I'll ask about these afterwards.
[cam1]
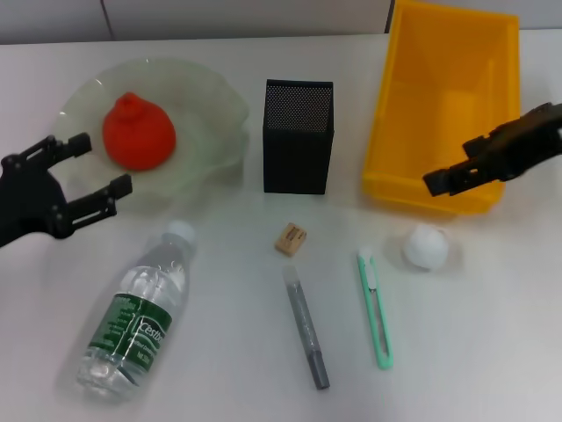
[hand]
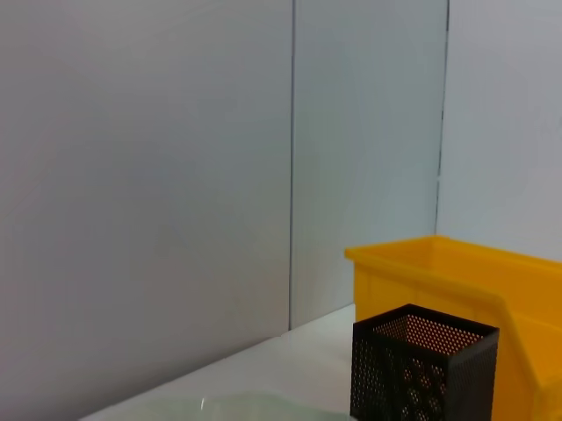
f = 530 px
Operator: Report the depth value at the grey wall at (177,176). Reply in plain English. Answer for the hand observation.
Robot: The grey wall at (177,176) appears at a camera distance of 49.5 cm.
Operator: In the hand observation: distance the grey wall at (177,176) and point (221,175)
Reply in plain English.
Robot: Straight-line distance, the grey wall at (177,176) to point (221,175): 5.5 cm.
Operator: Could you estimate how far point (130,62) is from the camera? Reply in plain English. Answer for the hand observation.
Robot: From where the picture was taken, point (130,62) is about 44.6 cm away.
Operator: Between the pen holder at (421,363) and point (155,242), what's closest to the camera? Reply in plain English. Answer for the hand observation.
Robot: The nearer to the camera, of the pen holder at (421,363) and point (155,242), is the pen holder at (421,363).
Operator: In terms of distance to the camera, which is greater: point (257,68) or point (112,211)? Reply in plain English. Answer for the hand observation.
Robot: Comparing point (112,211) and point (257,68), the more distant object is point (257,68).
